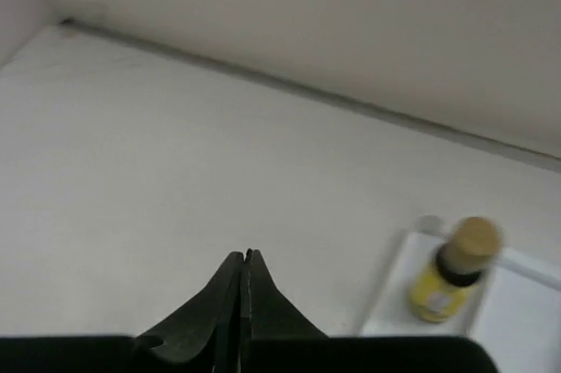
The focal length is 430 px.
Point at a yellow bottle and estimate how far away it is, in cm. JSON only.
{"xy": [441, 288], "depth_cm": 31.7}
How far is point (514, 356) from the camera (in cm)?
36.7
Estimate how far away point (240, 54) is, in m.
0.575
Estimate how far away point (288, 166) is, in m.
0.497
